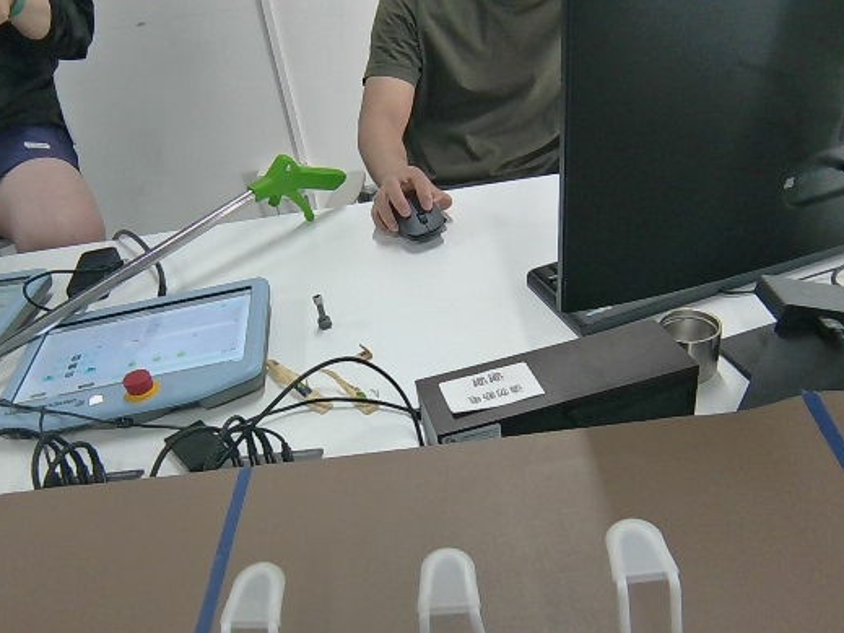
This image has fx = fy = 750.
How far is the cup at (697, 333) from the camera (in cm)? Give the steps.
True size: about 6.1 cm
Edge pixels: (682, 309), (716, 363)
Size in the image = sqrt((716 - 682)^2 + (363 - 309)^2) = 64 px
Distance = focal length * true size / size in the image = 750 * 6.1 / 64 = 71.5 cm
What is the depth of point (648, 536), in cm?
25.6
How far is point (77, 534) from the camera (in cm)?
52.8
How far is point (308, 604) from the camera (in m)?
0.45
